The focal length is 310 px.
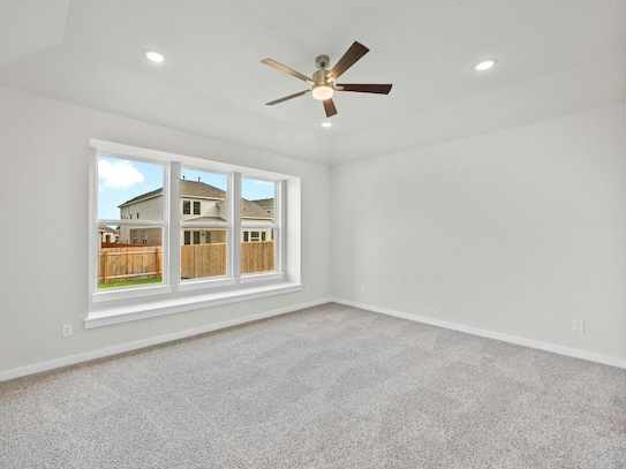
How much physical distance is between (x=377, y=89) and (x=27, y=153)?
9.97 feet

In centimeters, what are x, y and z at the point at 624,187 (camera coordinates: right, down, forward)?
(288, -44, 303)

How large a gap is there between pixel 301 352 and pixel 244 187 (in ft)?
8.74

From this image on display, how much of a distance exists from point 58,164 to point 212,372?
238 cm

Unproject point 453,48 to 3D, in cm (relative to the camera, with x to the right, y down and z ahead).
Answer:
(114, -151, 257)

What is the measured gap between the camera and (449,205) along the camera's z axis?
163 inches

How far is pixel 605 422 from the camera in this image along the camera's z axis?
2114mm

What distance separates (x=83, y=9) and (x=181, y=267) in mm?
2831

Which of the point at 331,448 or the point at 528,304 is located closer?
the point at 331,448

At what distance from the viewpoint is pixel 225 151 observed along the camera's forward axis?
3983 millimetres

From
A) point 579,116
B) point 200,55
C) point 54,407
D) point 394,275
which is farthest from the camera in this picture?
point 394,275

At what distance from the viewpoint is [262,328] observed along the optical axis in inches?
155

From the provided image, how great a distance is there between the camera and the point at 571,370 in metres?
2.91

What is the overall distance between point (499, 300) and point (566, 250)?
0.85 m

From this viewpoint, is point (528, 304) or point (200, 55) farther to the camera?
point (528, 304)

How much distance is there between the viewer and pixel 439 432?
6.43 feet

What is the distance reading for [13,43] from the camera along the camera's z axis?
199cm

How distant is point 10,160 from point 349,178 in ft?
13.9

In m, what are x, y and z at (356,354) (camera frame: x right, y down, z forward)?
(0.44, 1.23, 3.18)

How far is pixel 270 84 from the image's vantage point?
307 cm

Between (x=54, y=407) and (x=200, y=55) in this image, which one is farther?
(x=200, y=55)

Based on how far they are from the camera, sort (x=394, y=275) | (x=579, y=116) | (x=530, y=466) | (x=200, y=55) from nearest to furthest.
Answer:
(x=530, y=466) < (x=200, y=55) < (x=579, y=116) < (x=394, y=275)

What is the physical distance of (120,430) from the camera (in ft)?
6.10
